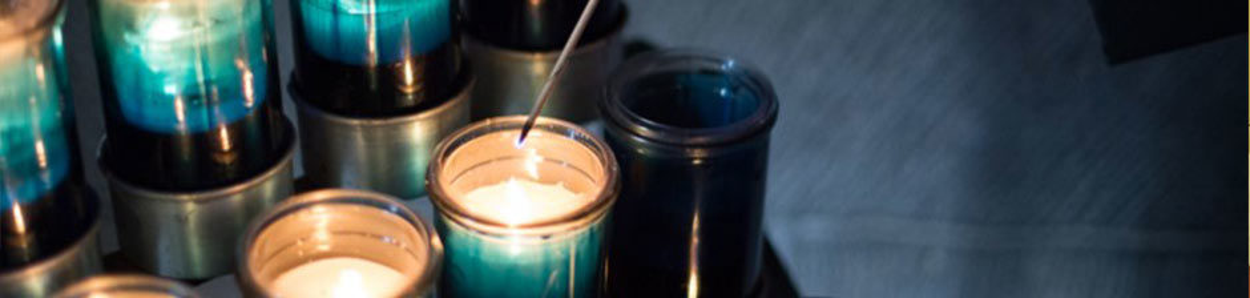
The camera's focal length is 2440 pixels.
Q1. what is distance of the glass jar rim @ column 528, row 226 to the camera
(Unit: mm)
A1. 838 millimeters.

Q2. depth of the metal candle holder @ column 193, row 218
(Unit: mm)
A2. 889 millimeters.

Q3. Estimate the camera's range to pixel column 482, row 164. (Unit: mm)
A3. 905 millimeters.

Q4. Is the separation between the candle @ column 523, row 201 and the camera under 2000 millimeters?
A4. Yes.

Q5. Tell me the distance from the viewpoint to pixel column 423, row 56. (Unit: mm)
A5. 926 millimeters.

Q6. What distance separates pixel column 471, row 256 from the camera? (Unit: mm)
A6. 862 millimeters.

